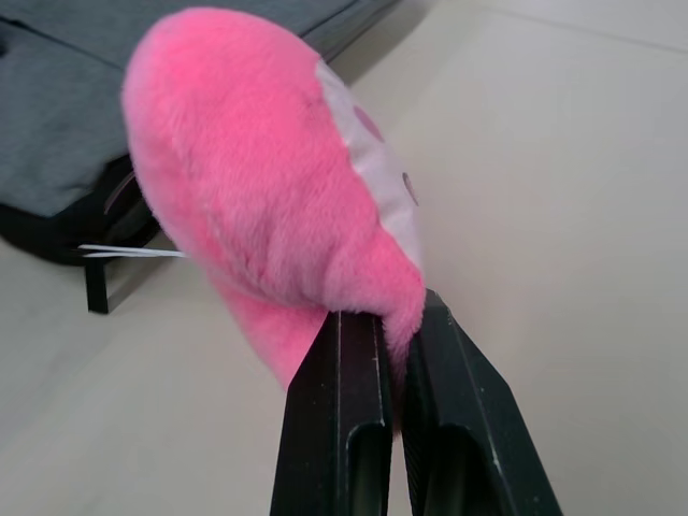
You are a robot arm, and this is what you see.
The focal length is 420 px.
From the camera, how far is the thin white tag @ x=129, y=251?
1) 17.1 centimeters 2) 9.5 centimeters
1
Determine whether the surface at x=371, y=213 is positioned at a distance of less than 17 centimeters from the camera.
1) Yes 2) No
1
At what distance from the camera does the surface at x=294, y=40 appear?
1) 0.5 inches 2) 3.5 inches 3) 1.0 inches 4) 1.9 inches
2
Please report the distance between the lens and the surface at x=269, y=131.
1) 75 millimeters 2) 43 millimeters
1
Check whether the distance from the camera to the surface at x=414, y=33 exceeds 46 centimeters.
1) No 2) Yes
1
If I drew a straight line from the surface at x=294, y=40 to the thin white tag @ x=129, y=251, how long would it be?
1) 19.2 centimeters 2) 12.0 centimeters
2
